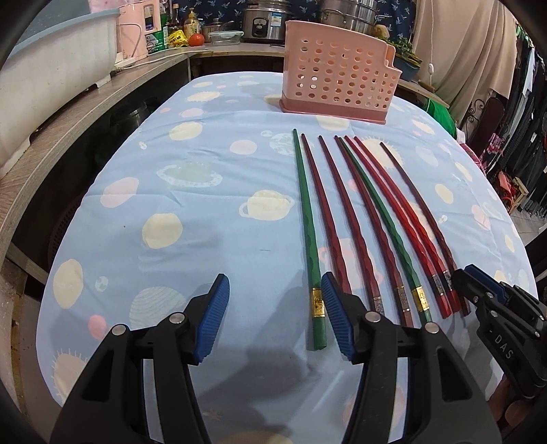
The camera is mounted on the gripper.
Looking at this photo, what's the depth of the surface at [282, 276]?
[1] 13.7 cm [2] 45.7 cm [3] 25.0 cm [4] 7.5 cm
1
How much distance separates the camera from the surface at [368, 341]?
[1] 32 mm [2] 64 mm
2
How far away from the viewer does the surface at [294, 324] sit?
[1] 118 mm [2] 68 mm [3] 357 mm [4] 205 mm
1
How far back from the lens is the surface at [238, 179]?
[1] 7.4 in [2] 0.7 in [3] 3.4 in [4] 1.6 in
1
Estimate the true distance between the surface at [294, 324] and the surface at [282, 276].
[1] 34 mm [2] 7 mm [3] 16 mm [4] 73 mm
1
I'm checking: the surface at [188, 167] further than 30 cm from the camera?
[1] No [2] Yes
1
